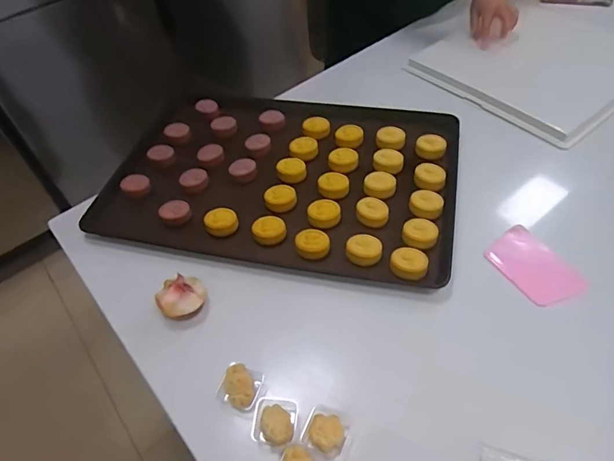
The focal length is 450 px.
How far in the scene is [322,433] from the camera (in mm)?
504

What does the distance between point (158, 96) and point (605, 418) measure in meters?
1.614

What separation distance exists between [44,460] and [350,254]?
5.020 ft

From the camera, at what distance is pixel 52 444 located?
158.3cm

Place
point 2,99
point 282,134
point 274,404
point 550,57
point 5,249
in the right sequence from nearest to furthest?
1. point 274,404
2. point 282,134
3. point 550,57
4. point 2,99
5. point 5,249

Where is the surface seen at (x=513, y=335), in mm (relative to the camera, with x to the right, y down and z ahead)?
(496, 251, 1074)

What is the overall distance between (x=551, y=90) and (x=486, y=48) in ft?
0.633

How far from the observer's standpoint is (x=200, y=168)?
0.810 meters

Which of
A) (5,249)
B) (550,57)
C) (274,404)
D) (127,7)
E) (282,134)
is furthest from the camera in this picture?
(5,249)

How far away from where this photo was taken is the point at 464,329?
44.20 inches

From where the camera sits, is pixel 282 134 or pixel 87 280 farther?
pixel 282 134

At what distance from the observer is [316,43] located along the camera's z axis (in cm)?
208.2

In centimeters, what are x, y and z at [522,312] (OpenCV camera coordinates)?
(52.0, 19.8, 107.7)

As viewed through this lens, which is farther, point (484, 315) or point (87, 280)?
point (484, 315)

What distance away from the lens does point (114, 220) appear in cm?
76.8

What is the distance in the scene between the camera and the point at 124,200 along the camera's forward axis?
2.574ft

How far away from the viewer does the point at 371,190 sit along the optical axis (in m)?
0.754

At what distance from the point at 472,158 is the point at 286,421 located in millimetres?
866

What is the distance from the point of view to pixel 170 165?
810 millimetres

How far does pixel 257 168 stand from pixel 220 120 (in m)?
0.154

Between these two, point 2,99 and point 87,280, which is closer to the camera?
point 87,280

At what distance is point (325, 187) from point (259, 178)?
0.125 m

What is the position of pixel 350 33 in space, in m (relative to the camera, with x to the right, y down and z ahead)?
(0.112, -0.511, 1.161)
